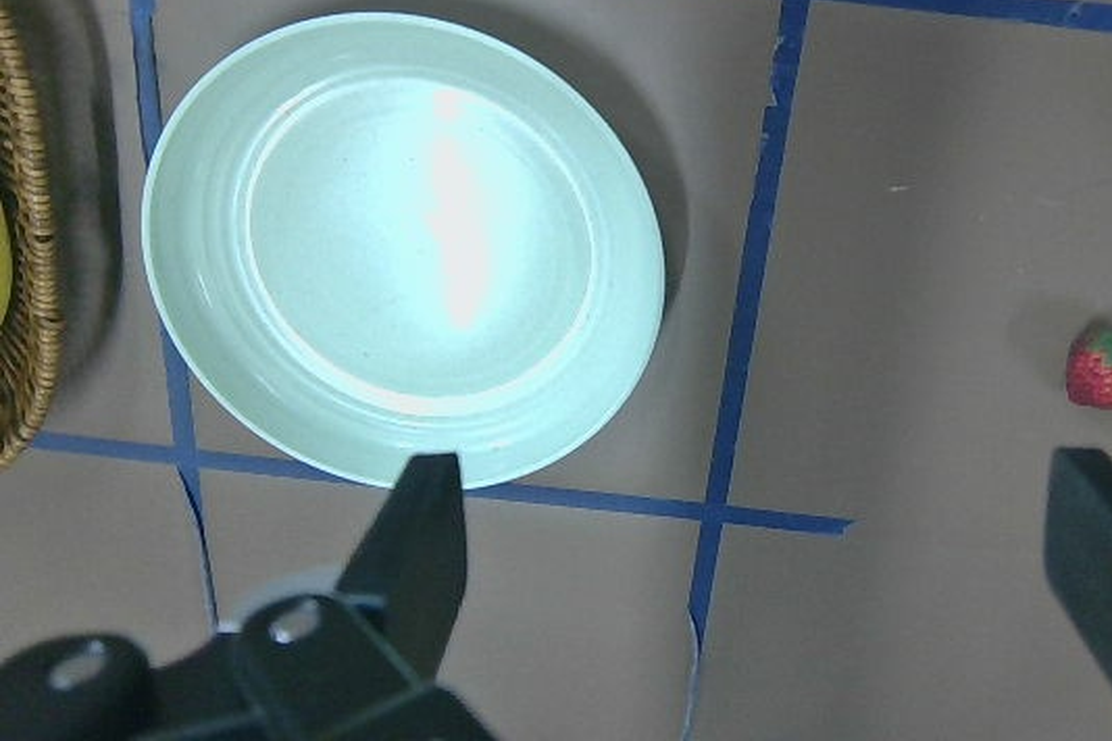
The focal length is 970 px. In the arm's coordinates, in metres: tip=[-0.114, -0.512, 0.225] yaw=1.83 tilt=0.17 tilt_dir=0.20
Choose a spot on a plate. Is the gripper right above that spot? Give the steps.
Plate: pixel (405, 240)
Going straight down, the gripper lands at: (729, 124)
Gap right in the image ≈ -0.128 m
Gap up in the image ≈ -0.043 m
Image right, in the arm's axes = (cos(yaw), sin(yaw)) = (cos(1.83), sin(1.83)) = (-0.256, 0.967)
Image up, in the arm's axes = (-sin(yaw), cos(yaw)) = (-0.967, -0.256)
Move = gap right × image right + gap up × image up = -0.128 × (-0.256, 0.967) + (-0.043) × (-0.967, -0.256) = (0.074, -0.113) m
Goal = tip + move = (-0.114, -0.512) + (0.074, -0.113) = (-0.040, -0.625) m
Distance to move = √(0.074² + (-0.113)²) = 0.135 m
Lined up (within 0.02 m)? 0.135 ≥ 0.02, so no
